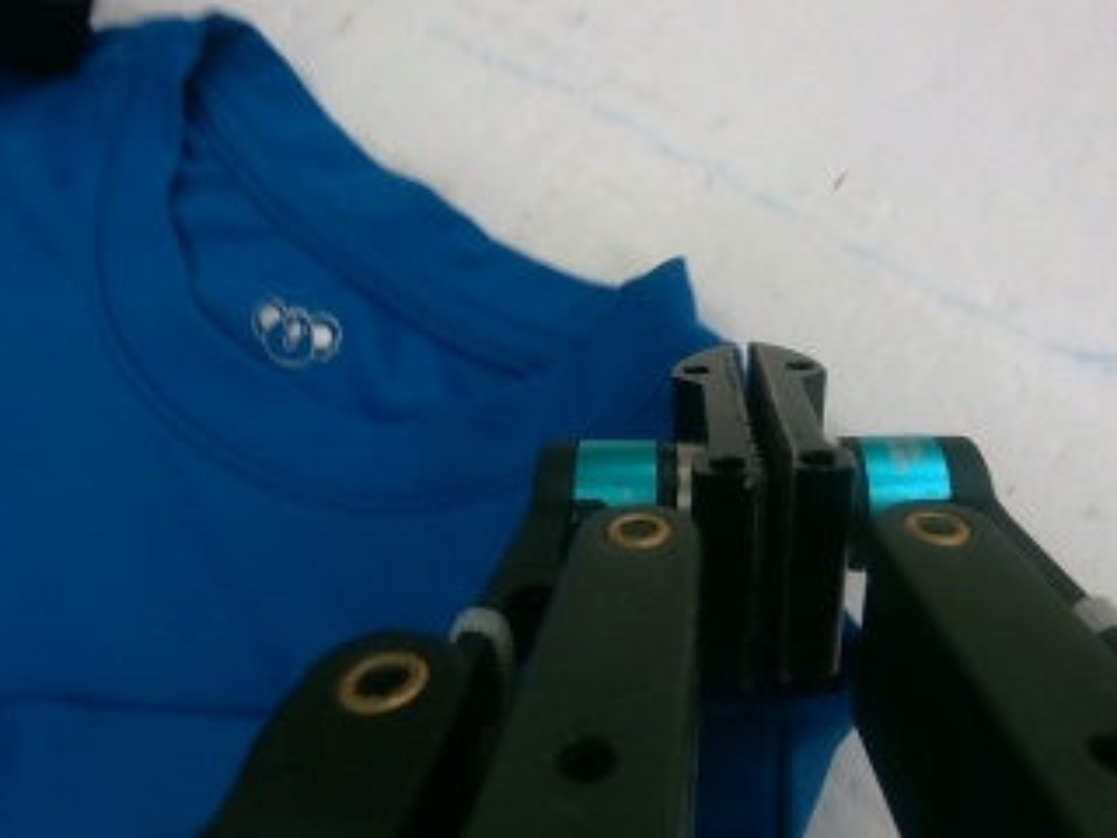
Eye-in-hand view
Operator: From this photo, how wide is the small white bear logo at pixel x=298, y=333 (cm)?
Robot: 1.0cm.
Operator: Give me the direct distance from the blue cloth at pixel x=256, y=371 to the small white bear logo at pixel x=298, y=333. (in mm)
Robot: 10mm.
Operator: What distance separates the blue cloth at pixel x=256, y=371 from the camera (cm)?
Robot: 13.1cm.
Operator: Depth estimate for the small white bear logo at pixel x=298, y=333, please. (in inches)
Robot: 5.3in.
